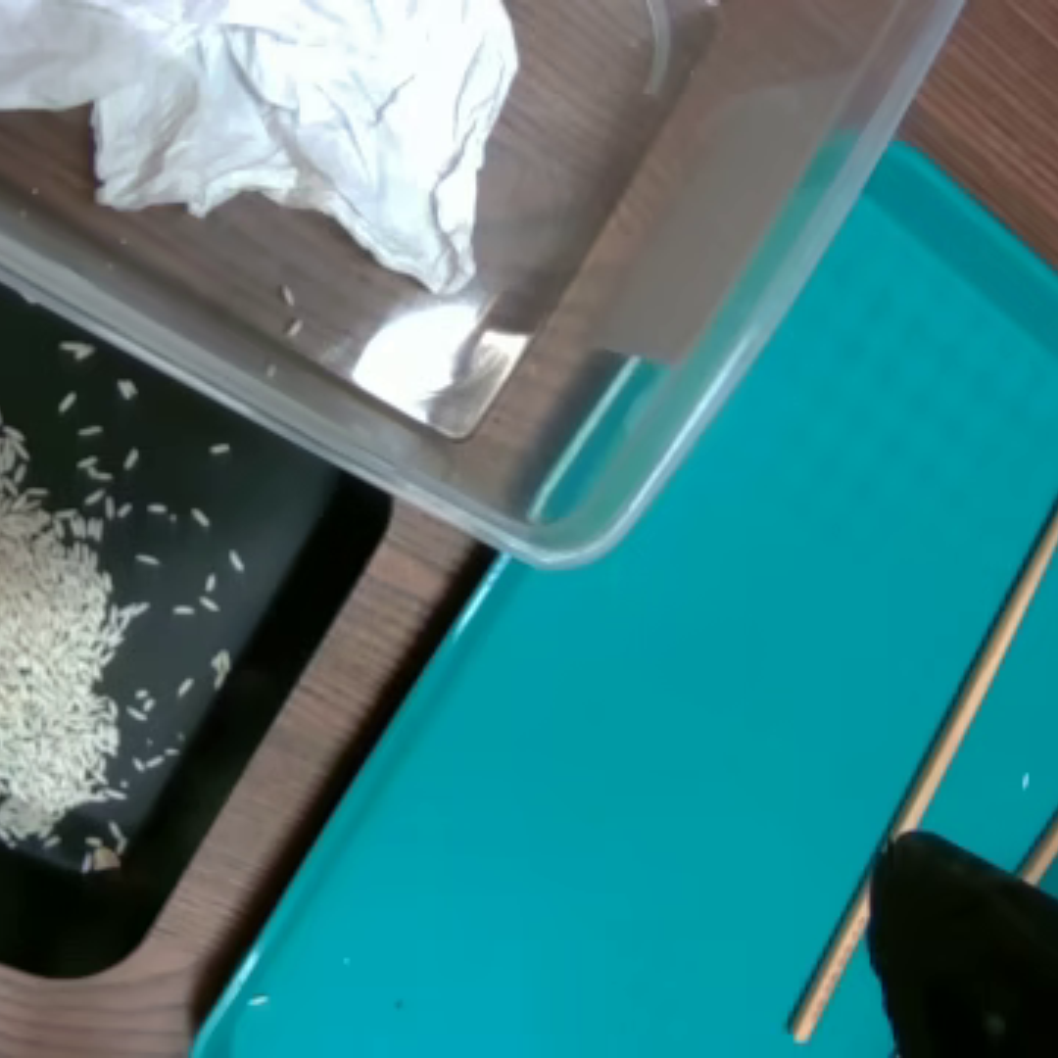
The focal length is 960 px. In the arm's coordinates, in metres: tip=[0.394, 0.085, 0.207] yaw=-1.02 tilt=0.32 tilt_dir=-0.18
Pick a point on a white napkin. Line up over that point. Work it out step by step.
White napkin: at (304, 101)
Where the gripper would land: (269, 495)
Error right in the image ≈ 0.011 m
Error up in the image ≈ 0.113 m
Image right, in the arm's axes = (cos(yaw), sin(yaw)) = (cos(-1.02), sin(-1.02)) = (0.523, -0.852)
Image up, in the arm's axes = (-sin(yaw), cos(yaw)) = (0.852, 0.523)
Move = error right × image right + error up × image up = 0.011 × (0.523, -0.852) + 0.113 × (0.852, 0.523) = (0.102, 0.050) m
Target = tip + move = (0.394, 0.085) + (0.102, 0.050) = (0.496, 0.135) m
Length of the move = √(0.102² + 0.050²) = 0.114 m
Lined up before moving (within 0.02 m)? 0.114 ≥ 0.02, so no
